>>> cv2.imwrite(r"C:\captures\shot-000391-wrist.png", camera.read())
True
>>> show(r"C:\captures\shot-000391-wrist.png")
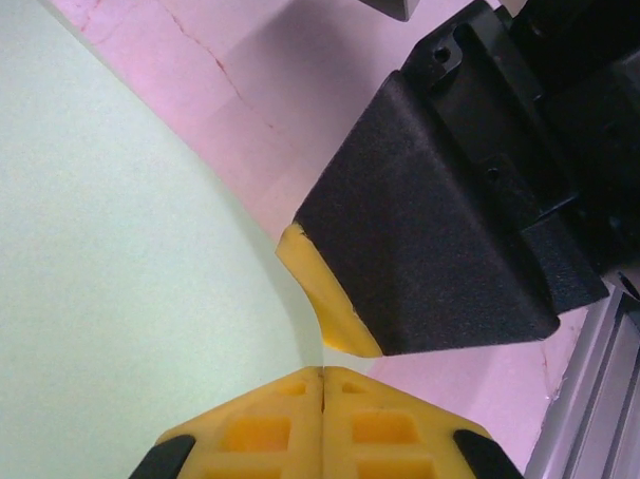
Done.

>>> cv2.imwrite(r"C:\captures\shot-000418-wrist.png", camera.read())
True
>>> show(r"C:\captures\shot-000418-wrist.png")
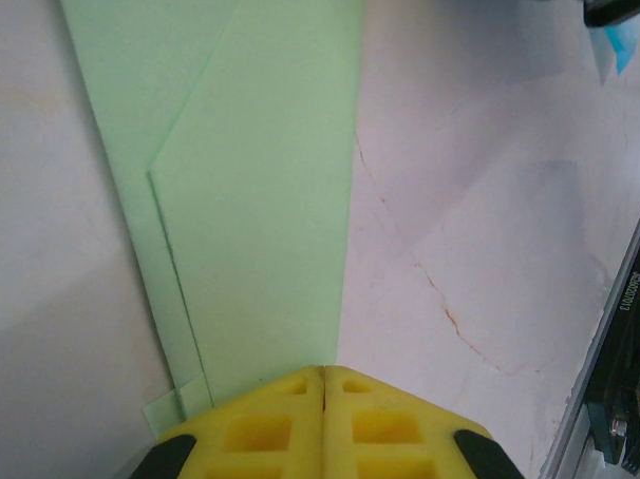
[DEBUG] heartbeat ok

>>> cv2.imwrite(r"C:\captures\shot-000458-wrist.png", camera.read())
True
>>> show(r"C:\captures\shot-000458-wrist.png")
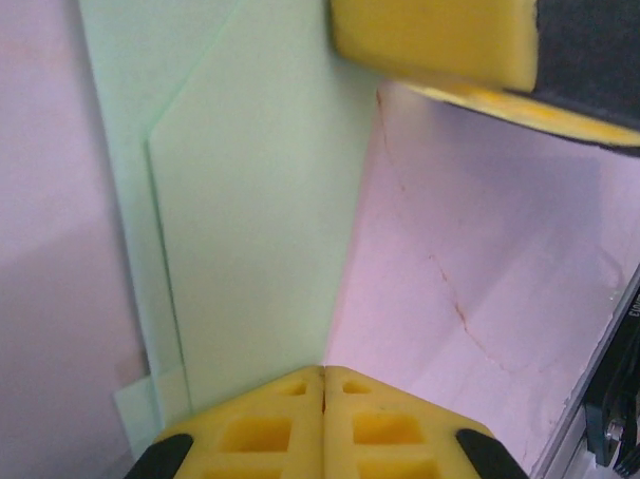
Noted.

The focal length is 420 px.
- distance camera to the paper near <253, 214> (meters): 0.078
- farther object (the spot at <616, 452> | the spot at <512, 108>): spot at <616, 452>
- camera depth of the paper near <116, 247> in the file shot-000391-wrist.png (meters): 0.103
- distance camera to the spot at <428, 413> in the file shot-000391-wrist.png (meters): 0.070
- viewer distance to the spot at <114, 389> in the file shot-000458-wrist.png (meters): 0.066
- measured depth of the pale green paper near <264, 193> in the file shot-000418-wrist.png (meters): 0.084
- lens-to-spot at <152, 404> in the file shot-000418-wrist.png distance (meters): 0.072
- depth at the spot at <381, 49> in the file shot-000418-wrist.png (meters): 0.107
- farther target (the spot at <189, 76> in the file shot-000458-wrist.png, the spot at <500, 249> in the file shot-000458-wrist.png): spot at <500, 249> in the file shot-000458-wrist.png
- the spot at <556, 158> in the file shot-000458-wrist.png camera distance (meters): 0.168
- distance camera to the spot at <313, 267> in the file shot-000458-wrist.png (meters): 0.090
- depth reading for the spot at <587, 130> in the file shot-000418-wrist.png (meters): 0.224
